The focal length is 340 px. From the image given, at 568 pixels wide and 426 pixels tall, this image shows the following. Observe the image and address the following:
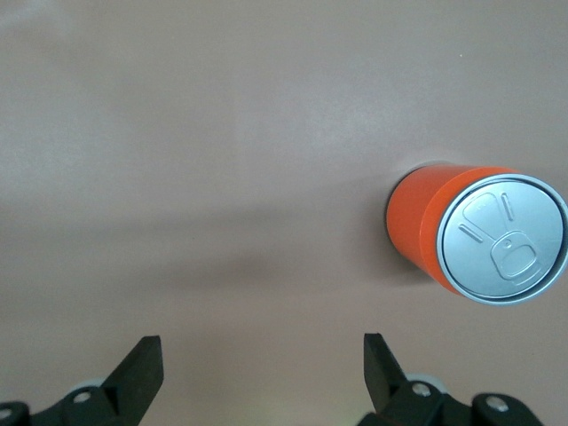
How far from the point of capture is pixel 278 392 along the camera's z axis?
68.5cm

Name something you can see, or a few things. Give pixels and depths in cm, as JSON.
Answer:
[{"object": "grey pull-tab lid", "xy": [506, 240], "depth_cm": 41.4}]

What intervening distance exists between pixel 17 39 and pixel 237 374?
72.2 centimetres

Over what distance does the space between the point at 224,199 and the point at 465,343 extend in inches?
20.95

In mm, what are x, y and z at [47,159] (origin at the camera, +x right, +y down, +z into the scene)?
(-433, -100, 616)

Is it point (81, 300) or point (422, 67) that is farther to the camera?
point (81, 300)

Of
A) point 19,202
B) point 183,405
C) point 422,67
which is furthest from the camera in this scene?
point 183,405

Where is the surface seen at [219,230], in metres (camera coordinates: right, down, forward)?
(-0.122, 0.029, 0.630)

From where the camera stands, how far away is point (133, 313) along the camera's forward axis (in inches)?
26.13

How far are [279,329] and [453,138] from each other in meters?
0.471

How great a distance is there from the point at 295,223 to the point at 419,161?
0.244 metres

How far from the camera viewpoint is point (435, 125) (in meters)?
0.587

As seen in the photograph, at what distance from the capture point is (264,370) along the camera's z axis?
67.7 centimetres

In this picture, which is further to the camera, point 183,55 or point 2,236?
point 2,236

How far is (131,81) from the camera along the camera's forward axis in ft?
1.932

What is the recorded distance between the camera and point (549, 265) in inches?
16.57

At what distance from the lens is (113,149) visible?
2.002 ft

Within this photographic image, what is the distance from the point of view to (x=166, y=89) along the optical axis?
590mm
